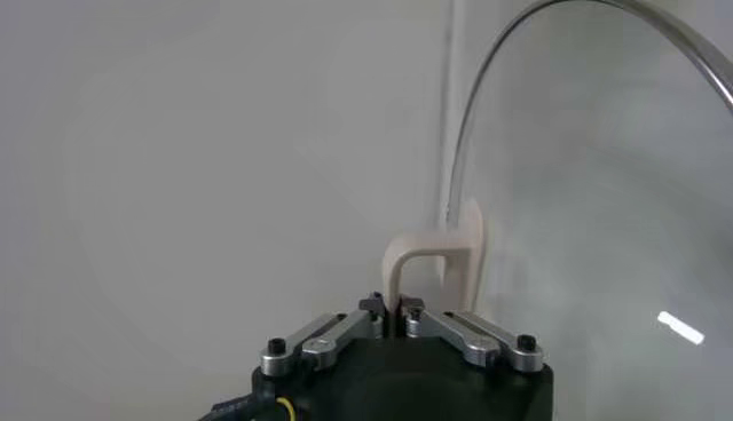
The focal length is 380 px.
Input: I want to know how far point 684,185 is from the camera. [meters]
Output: That's 0.181 m.
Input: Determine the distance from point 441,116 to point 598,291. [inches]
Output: About 15.0 in apart.
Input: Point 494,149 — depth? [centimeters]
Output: Estimated at 39.8 cm.
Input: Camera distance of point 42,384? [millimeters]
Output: It's about 658 mm away.
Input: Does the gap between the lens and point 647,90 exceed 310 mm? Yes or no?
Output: No
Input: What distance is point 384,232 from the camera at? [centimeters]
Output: It's 62.7 cm away.
